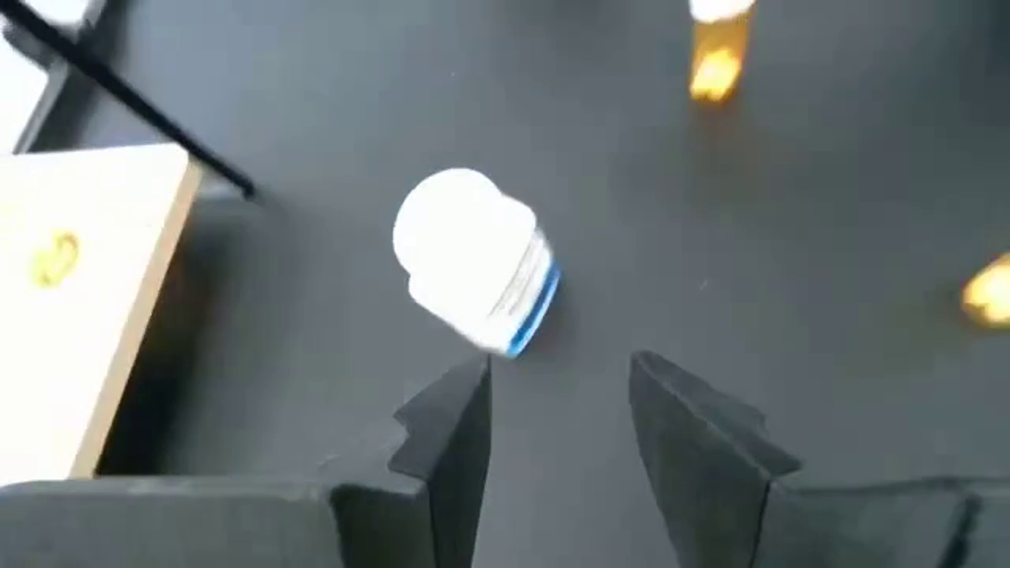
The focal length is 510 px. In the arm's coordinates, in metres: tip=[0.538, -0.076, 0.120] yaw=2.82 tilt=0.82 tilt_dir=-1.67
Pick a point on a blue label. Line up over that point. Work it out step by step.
Blue label: at (535, 311)
Spot straight below the gripper: (599, 453)
Offset right in the picture: about -0.021 m
Offset up in the picture: about 0.058 m
Picture right, in the arm's axes = (cos(yaw), sin(yaw)) = (cos(2.82), sin(2.82)) = (-0.949, 0.316)
Picture up, in the arm's axes = (-sin(yaw), cos(yaw)) = (-0.316, -0.949)
Move = offset right * picture right + offset up * picture up = -0.021 * (-0.949, 0.316) + 0.058 * (-0.316, -0.949) = (0.002, -0.062) m
Goal = tip + move = (0.538, -0.076) + (0.002, -0.062) = (0.540, -0.138) m
Distance to move = sqrt(0.002^2 + (-0.062)^2) = 0.062 m
Lined up already (within 0.02 m)? 0.062 >= 0.02, so no
